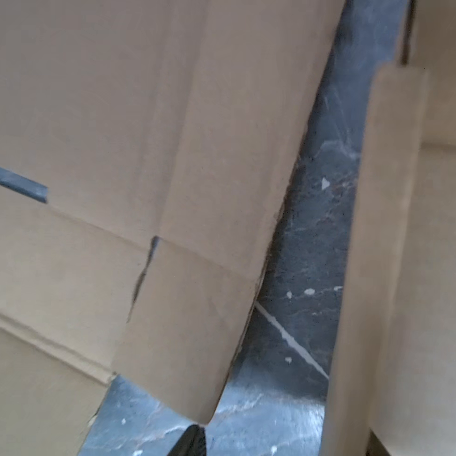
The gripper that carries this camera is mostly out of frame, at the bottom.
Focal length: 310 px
- how far is the cardboard at x=143, y=106 in front of gripper along the direction its pointing
Options: 36 mm | 62 mm
- 62 mm
- Q: lateral offset of the cardboard at x=143, y=106 from the end effector's fingertips.
Options: 45 mm to the right | 45 mm to the left
- 45 mm to the left
